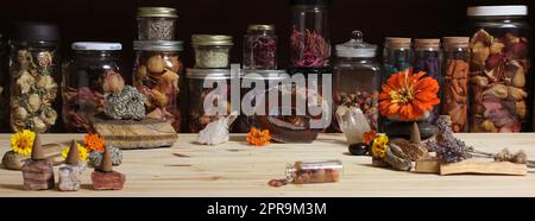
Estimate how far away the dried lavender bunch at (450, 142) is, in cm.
130.7
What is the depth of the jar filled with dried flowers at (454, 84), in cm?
175.3
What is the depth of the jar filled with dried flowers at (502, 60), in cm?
175.4
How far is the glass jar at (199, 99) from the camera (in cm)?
172.4
